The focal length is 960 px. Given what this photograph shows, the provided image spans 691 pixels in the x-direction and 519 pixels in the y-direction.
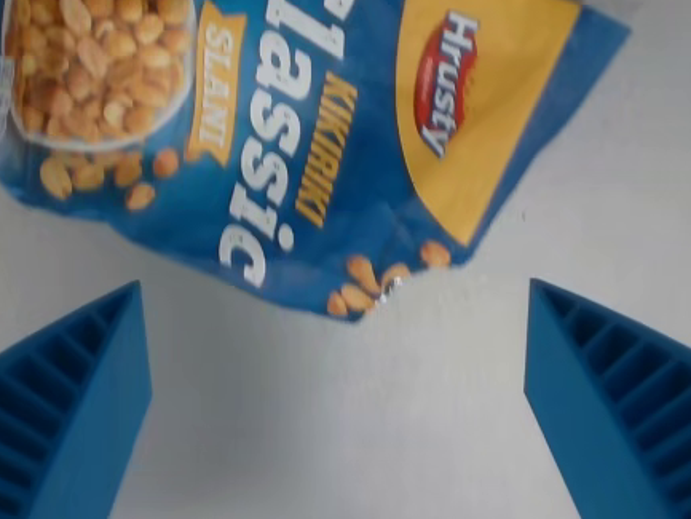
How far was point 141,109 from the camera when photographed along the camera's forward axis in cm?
35.0

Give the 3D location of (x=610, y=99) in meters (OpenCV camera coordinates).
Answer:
(0.098, -0.059, 0.361)

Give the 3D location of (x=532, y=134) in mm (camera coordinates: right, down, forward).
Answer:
(63, -42, 329)

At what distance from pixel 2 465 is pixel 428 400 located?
30.6 cm

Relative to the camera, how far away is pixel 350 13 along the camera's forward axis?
1.075 ft

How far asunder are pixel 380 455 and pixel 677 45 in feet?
0.663

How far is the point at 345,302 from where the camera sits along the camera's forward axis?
0.357 m

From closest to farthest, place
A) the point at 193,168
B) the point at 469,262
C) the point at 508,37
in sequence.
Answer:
the point at 508,37
the point at 193,168
the point at 469,262

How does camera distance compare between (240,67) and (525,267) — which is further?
(525,267)

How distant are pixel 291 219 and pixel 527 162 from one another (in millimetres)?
86

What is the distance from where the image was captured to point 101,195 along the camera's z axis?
361mm

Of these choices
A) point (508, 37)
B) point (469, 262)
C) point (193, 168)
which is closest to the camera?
point (508, 37)

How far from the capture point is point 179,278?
0.383 meters

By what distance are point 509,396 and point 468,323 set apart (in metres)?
0.039

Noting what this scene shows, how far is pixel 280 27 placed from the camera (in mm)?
331

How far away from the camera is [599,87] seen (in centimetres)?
35.9

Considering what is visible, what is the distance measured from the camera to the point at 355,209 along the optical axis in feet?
1.131

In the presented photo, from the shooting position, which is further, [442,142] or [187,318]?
[187,318]

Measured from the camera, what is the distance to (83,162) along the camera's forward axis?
0.358 m

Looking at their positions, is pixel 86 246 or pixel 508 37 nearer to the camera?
pixel 508 37

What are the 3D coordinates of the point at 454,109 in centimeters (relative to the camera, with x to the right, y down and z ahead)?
(3.7, -5.1, 33.0)

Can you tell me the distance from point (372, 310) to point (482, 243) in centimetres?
5.2

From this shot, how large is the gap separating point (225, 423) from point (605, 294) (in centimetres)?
16.6
